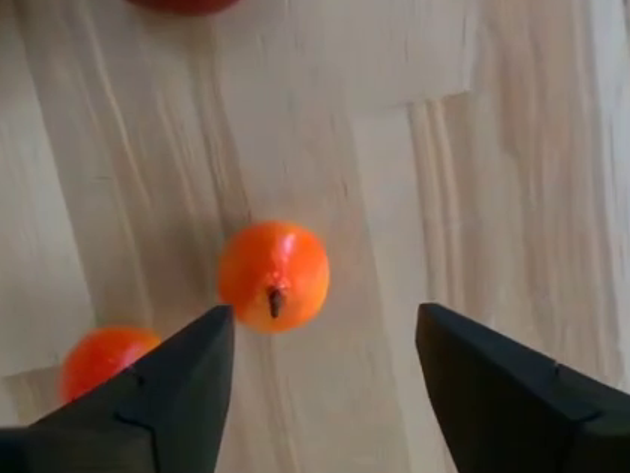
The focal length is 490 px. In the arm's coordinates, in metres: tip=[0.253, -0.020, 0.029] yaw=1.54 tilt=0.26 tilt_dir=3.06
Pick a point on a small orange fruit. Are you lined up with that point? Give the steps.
Small orange fruit: at (273, 267)
Where the gripper would land: (323, 294)
Offset right in the image ~ -0.013 m
Offset up in the image ~ 0.009 m
Image right, in the arm's axes = (cos(yaw), sin(yaw)) = (cos(1.54), sin(1.54)) = (0.031, 1.000)
Image up, in the arm's axes = (-sin(yaw), cos(yaw)) = (-1.000, 0.031)
Move = offset right * image right + offset up * image up = -0.013 * (0.031, 1.000) + 0.009 * (-1.000, 0.031) = (-0.009, -0.013) m
New position = tip + move = (0.253, -0.020) + (-0.009, -0.013) = (0.244, -0.033) m
Length of the move = sqrt((-0.009)**2 + (-0.013)**2) = 0.016 m
Lined up (within 0.02 m)? 0.016 < 0.02, so yes
